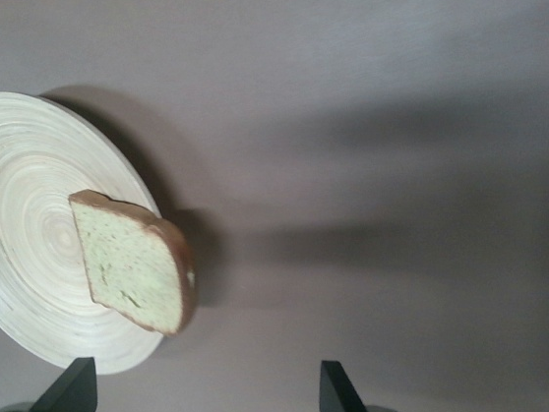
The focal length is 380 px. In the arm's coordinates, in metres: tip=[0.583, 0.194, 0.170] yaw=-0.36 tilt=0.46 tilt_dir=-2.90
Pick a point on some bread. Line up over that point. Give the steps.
Bread: at (137, 254)
Going straight down, the gripper lands at: (301, 231)
Error right in the image: about -0.125 m
Error up in the image: about -0.017 m
Image right, in the arm's axes = (cos(yaw), sin(yaw)) = (cos(-0.36), sin(-0.36)) = (0.936, -0.352)
Image up, in the arm's axes = (-sin(yaw), cos(yaw)) = (0.352, 0.936)
Move = error right * image right + error up * image up = -0.125 * (0.936, -0.352) + (-0.017) * (0.352, 0.936) = (-0.123, 0.028) m
Goal = tip + move = (0.583, 0.194) + (-0.123, 0.028) = (0.460, 0.222) m
Distance to move = sqrt((-0.123)^2 + 0.028^2) = 0.126 m
Lined up before the move (within 0.02 m)? 0.126 >= 0.02, so no
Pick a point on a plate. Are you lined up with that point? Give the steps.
Plate: at (12, 152)
Going straight down, the gripper lands at: (301, 231)
Error right in the image: about -0.287 m
Error up in the image: about 0.053 m
Image right, in the arm's axes = (cos(yaw), sin(yaw)) = (cos(-0.36), sin(-0.36)) = (0.936, -0.352)
Image up, in the arm's axes = (-sin(yaw), cos(yaw)) = (0.352, 0.936)
Move = error right * image right + error up * image up = -0.287 * (0.936, -0.352) + 0.053 * (0.352, 0.936) = (-0.250, 0.151) m
Goal = tip + move = (0.583, 0.194) + (-0.250, 0.151) = (0.333, 0.345) m
Distance to move = sqrt((-0.250)^2 + 0.151^2) = 0.292 m
Lined up (within 0.02 m)? 0.292 >= 0.02, so no
